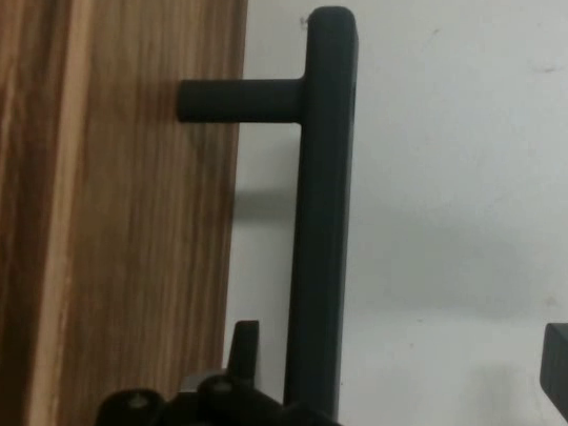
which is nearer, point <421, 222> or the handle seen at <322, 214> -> The handle seen at <322, 214>
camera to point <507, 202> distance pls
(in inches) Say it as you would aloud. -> Nine inches
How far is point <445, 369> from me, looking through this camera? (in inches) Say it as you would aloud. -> Nine inches
